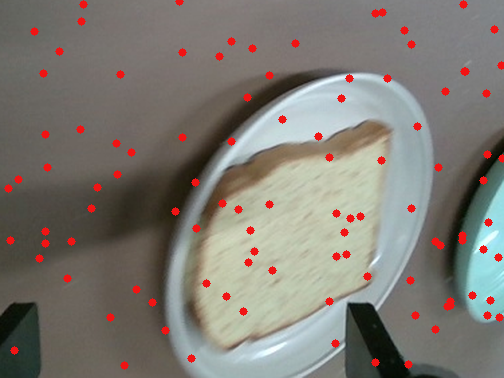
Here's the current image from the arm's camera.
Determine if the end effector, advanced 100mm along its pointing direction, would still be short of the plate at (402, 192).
Yes.
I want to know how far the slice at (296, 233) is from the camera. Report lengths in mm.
299mm.
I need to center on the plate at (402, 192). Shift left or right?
Right.
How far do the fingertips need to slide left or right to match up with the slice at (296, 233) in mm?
50mm to the right.
